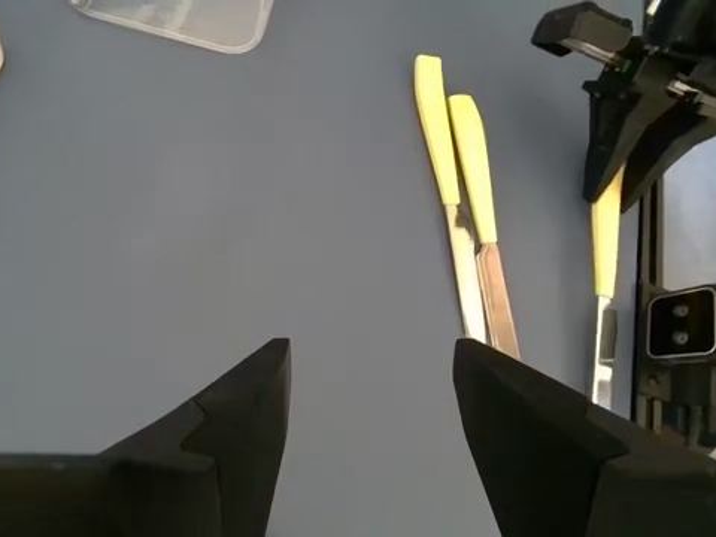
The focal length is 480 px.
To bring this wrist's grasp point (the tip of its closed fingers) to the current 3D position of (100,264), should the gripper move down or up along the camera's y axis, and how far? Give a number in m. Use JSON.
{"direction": "up", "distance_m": 0.022}

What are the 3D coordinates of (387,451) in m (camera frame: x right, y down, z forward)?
(0.015, 0.098, 0.260)

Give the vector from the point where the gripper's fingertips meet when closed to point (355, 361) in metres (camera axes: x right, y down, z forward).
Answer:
(-0.005, 0.032, 0.159)

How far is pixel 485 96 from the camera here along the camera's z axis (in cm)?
36.2

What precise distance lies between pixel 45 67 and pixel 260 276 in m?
0.17

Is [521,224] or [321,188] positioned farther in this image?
[521,224]

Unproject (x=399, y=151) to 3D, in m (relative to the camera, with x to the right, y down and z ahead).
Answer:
(0.026, -0.077, 0.322)

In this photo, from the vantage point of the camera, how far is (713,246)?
1.51 metres

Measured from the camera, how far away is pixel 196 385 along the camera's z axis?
238mm

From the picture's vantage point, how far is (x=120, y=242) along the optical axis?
246mm

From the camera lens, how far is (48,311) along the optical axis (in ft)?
0.74

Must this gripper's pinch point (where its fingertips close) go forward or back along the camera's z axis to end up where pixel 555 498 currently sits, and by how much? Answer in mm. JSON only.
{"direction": "back", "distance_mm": 40}

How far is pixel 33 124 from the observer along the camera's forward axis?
9.83 inches

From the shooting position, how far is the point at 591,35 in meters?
0.28

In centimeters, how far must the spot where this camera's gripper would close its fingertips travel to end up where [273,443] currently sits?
3.2

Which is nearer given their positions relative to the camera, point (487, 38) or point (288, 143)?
point (288, 143)

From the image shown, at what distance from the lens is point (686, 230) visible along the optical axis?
149.4 cm

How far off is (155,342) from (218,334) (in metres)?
0.03

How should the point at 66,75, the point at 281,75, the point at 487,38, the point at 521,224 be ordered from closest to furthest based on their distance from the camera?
the point at 66,75, the point at 281,75, the point at 521,224, the point at 487,38

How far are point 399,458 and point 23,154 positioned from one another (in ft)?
0.85

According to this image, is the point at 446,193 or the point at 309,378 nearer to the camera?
the point at 309,378

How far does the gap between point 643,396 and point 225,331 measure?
268mm

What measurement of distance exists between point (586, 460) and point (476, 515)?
0.773 feet

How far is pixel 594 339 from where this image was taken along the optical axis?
32.8 cm

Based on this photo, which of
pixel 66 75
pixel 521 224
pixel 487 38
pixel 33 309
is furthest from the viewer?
pixel 487 38

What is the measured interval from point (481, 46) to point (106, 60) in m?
0.27

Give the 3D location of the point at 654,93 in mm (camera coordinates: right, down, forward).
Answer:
(176, -105, 299)
